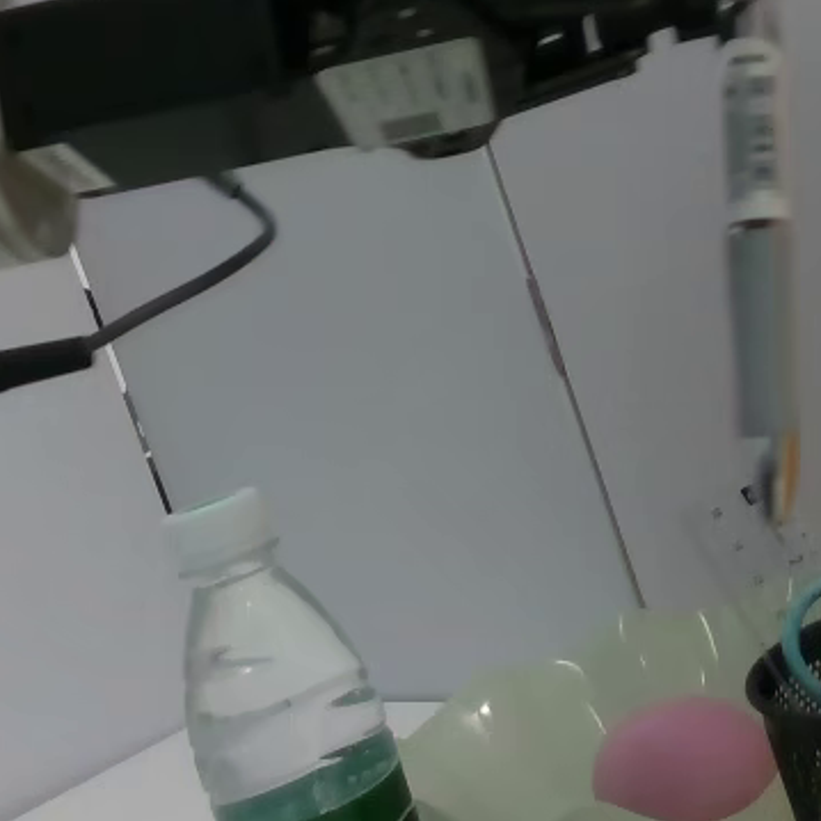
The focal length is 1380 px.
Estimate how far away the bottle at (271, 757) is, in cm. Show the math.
Real size ≈ 5.9 cm
Edge pixels: (201, 781), (386, 719)
Size in pixels = √((386 - 201)² + (781 - 719)²) = 195 px
Depth = focal length · real size / size in pixels = 1380 · 5.9 / 195 = 41.8 cm
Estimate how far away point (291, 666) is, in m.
0.413
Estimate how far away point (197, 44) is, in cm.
27.7
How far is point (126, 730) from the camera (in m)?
0.912
